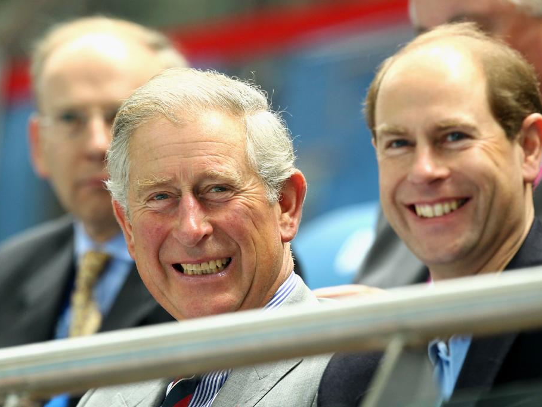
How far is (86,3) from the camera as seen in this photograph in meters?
18.9

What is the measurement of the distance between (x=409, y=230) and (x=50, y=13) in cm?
1418

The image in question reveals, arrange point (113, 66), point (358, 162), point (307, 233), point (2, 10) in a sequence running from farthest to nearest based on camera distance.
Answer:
point (2, 10) → point (358, 162) → point (307, 233) → point (113, 66)

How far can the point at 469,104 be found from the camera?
4.95 meters

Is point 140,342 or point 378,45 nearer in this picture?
point 140,342

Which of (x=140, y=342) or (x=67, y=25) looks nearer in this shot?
(x=140, y=342)

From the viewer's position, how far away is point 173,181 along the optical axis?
177 inches

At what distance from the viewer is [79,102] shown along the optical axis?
24.6 feet

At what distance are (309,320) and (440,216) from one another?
7.72ft

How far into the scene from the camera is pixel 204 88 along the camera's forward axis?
456cm

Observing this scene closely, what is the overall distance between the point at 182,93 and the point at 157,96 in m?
0.06

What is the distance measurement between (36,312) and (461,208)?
2.57m

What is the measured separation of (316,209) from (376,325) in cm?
1194

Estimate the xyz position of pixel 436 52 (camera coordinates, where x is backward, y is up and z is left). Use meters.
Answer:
(-5.09, 0.38, -0.41)

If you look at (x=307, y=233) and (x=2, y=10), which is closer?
(x=307, y=233)

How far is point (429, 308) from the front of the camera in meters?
2.70

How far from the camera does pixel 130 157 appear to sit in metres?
4.64

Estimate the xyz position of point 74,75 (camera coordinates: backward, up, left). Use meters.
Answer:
(-7.56, 0.47, 0.72)

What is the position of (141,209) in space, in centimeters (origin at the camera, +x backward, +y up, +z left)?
(-462, -1, 29)

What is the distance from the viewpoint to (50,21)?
725 inches

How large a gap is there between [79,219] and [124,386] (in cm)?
294

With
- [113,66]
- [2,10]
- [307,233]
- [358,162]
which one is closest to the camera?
[113,66]

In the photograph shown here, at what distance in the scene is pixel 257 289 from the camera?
15.0 ft
